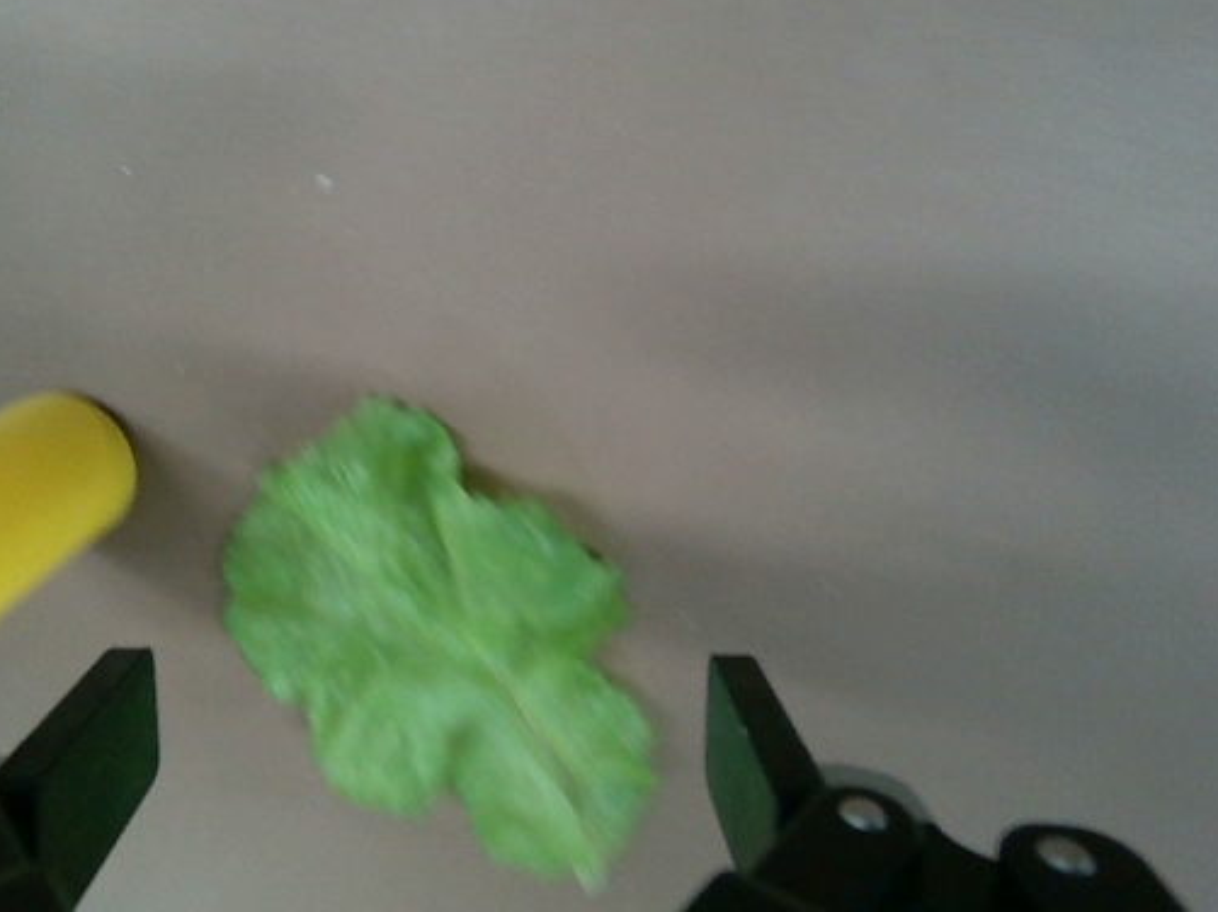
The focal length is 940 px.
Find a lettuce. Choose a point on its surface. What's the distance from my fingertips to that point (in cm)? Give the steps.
Where the fingertips would meet: at (439, 675), depth ≈ 16.4 cm
Lettuce: at (428, 614), depth ≈ 28.1 cm
Ahead = object depth − fingertip depth = 28.1 − 16.4 = 11.7 cm
Right of the fingertips ≈ -1.1 cm
Down from the fingertips ≈ 2.5 cm
Straight-line distance = √(ahead² + right² + down²) = √(11.7² + (-1.1)² + 2.5²) = 12.0 cm
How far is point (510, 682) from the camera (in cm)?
28.4
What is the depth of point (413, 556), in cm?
27.8
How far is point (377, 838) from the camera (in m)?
0.321
